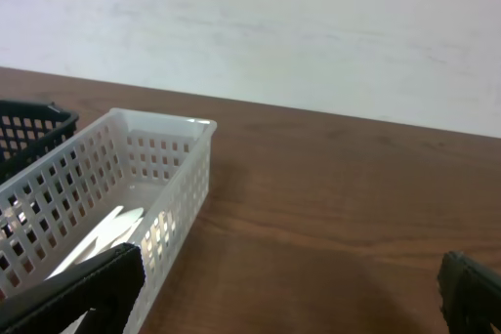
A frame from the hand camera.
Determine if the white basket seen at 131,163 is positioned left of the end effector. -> yes
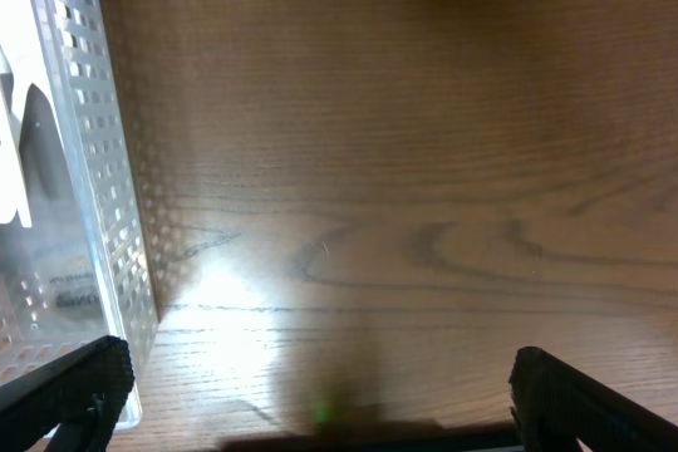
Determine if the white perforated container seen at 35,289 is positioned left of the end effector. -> yes
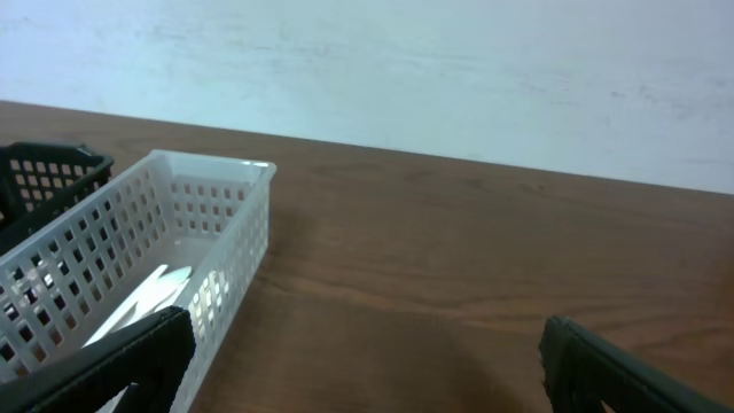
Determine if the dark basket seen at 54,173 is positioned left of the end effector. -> yes
